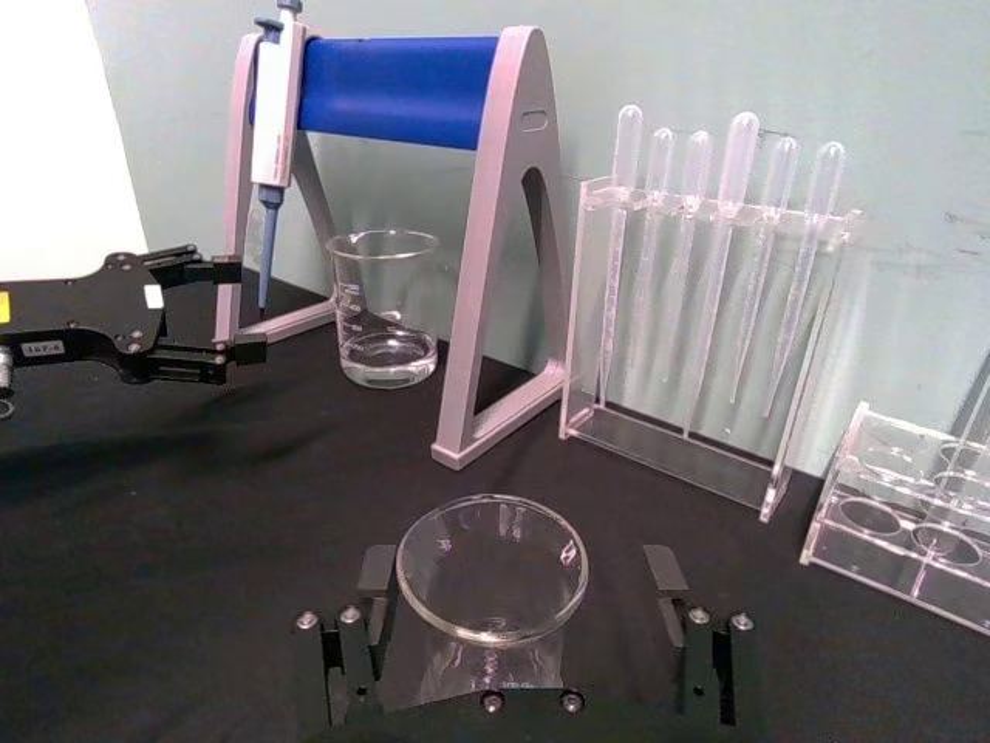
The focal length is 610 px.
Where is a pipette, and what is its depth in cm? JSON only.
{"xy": [829, 158], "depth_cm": 30.2}
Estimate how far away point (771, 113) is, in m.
0.365
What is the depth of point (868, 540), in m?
0.351
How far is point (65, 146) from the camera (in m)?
0.883
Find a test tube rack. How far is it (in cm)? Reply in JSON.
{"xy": [689, 277], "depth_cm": 42.3}
